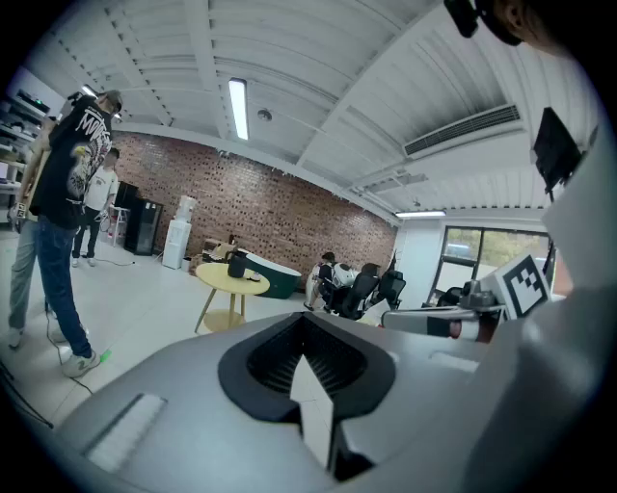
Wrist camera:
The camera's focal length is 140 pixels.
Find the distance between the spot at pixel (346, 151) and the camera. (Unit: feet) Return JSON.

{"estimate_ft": 7.5}

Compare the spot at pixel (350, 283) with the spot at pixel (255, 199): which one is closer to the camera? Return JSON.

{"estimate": "spot at pixel (350, 283)"}

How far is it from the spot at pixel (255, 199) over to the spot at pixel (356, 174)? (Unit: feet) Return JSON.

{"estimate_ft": 7.2}

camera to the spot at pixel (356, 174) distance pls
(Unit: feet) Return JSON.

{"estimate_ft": 9.5}

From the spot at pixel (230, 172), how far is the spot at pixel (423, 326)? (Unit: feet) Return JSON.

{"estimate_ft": 10.8}

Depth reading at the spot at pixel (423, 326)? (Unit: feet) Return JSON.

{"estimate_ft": 0.4}

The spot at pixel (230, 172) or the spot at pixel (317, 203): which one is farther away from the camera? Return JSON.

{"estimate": "spot at pixel (317, 203)"}

